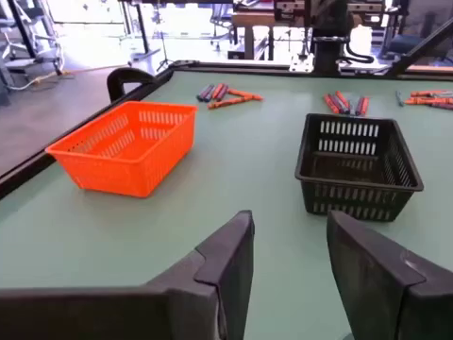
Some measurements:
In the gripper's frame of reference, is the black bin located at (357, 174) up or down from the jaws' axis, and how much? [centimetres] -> down by 8.8
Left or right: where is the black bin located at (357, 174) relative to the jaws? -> right
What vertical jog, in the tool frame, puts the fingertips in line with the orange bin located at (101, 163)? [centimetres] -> down by 5.2
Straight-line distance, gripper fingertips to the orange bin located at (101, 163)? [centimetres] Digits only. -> 30.0
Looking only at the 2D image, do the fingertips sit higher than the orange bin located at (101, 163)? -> no
